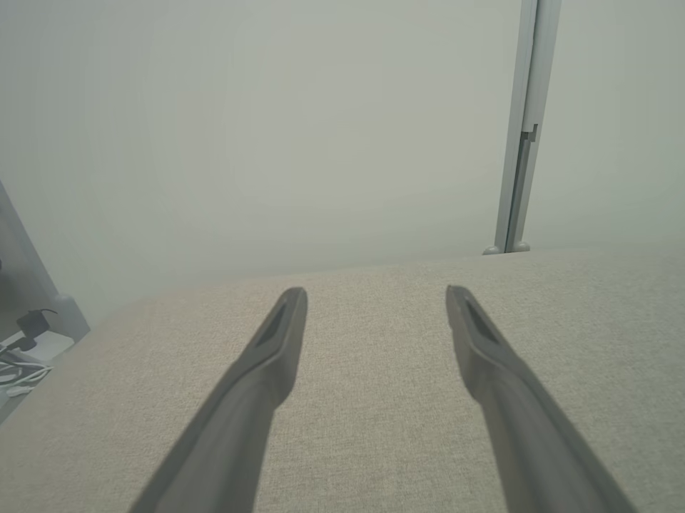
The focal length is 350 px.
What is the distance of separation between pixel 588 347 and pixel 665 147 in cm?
69.7

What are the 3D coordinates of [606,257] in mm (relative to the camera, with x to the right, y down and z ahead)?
(363, 0, 437)

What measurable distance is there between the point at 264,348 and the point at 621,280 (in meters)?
0.457

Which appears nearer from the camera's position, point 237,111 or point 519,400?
point 519,400

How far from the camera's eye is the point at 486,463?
0.700 feet

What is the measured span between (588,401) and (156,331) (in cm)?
43.2

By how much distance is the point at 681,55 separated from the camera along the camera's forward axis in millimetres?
599

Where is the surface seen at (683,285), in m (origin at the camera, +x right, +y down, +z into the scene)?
(0.400, 0.033, 0.356)

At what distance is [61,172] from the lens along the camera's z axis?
2.241 ft

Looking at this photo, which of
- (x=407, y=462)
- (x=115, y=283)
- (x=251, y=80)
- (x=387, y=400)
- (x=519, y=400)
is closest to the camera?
(x=519, y=400)

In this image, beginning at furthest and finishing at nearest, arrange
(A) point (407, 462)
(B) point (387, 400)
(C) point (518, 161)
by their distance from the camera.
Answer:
(C) point (518, 161)
(B) point (387, 400)
(A) point (407, 462)

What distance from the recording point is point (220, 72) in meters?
0.625

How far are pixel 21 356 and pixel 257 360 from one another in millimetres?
1232

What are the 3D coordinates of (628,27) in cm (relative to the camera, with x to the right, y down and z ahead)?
(53.1, -43.3, 58.8)

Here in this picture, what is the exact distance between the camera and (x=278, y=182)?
70.7cm

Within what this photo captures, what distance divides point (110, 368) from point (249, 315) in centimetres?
14.1

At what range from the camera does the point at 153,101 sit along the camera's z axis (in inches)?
25.22

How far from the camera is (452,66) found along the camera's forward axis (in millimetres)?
624

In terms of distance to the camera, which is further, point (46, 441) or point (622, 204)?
point (622, 204)

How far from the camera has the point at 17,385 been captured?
88.5 cm

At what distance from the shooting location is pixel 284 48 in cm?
61.2

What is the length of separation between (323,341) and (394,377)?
86mm

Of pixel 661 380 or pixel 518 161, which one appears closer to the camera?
pixel 661 380
